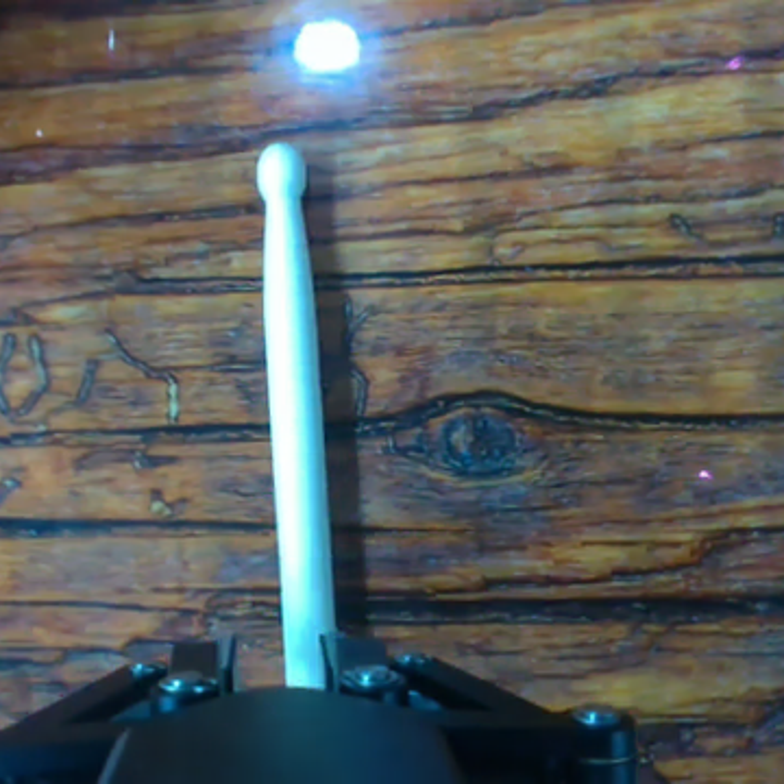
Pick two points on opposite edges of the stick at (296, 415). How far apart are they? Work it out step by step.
Physical size ≈ 1.5 cm
Edge pixels: (268, 417), (322, 414)
Apparent size = sqrt((322 - 268)^2 + (417 - 414)^2) = 54 px
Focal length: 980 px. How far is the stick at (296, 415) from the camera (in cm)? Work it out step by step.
Depth = focal length * physical size / apparent size = 980 * 1.5 / 54 = 27.2 cm
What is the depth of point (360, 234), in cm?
29.0
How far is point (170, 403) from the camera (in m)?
0.294
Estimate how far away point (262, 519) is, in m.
0.289
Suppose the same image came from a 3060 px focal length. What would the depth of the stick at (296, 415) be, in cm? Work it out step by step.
Depth = focal length * physical size / apparent size = 3060 * 1.5 / 54 = 85.0 cm
